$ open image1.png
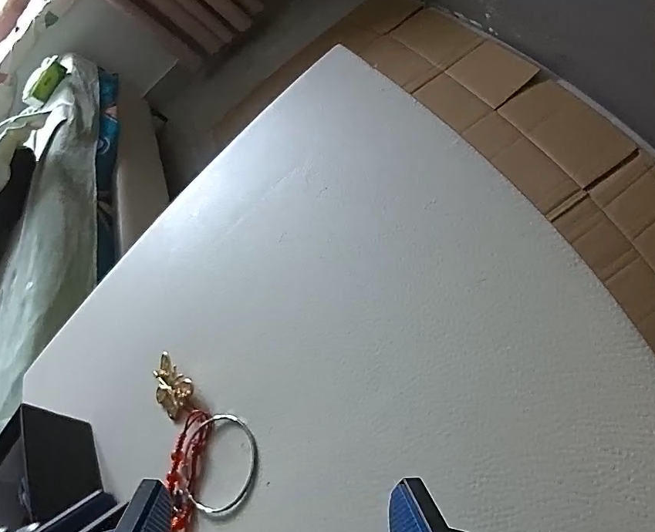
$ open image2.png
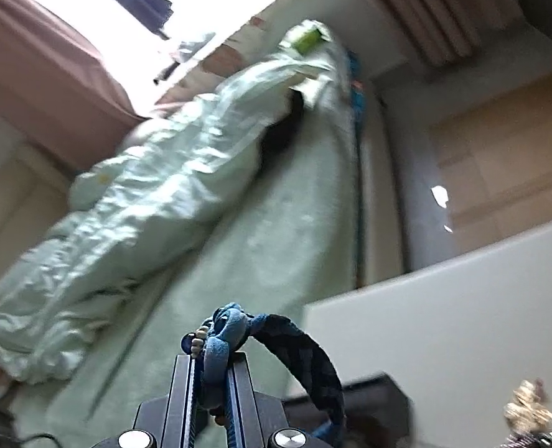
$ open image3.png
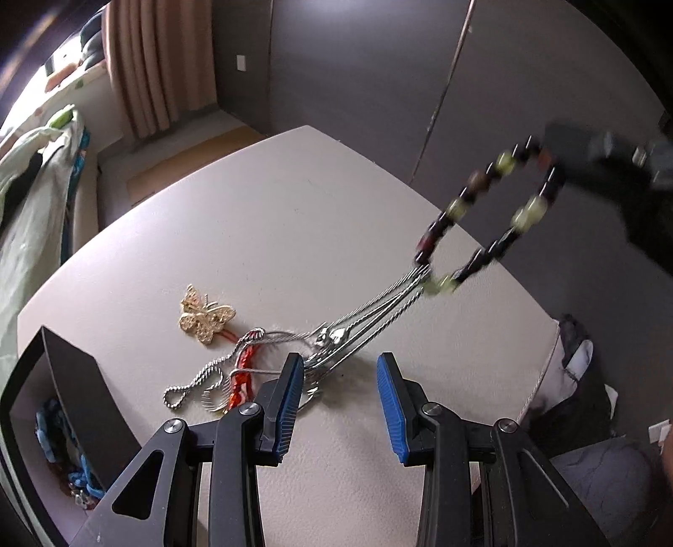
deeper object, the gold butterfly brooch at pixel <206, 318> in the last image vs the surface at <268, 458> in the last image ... the gold butterfly brooch at pixel <206, 318> in the last image
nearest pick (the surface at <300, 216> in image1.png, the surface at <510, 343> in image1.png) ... the surface at <510, 343> in image1.png
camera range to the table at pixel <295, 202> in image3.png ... 206 millimetres
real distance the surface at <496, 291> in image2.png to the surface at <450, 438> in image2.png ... 130 millimetres
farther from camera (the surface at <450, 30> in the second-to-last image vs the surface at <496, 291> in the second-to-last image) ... the surface at <450, 30> in the second-to-last image
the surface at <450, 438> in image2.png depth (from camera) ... 232 millimetres
